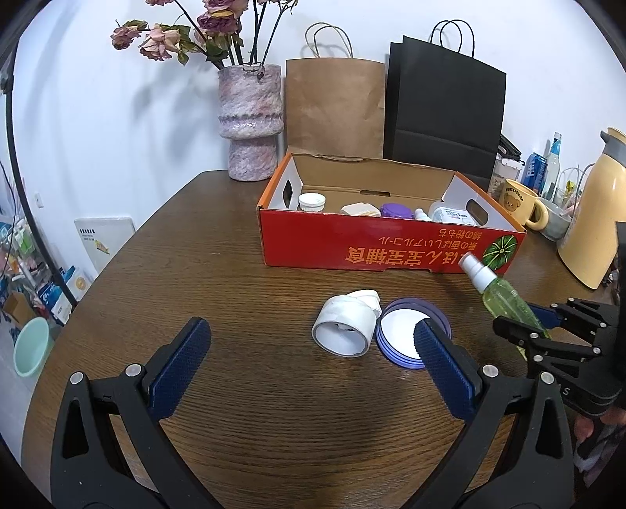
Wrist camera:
### Checking: how far is the spot at pixel (x=405, y=388) from my camera right now?
It's about 15.0cm away.

### How much further from the camera does the spot at pixel (x=404, y=359) appear to be than the spot at pixel (x=352, y=423)?
My estimate is 3.3cm.

### Of the two, the spot at pixel (x=397, y=376) and the spot at pixel (x=487, y=202), which one is farther back?
Farther: the spot at pixel (x=487, y=202)

### how far the spot at pixel (x=485, y=335) from the spot at pixel (x=487, y=202)
It's about 22.3cm.

### In three-dimensional space, how far apart are the spot at pixel (x=397, y=376) and the spot at pixel (x=404, y=359)?
It's about 1.5cm.

### Please tell me whether the spot at pixel (x=209, y=191) or the spot at pixel (x=485, y=335) is farther from the camera.
The spot at pixel (x=209, y=191) is deeper.

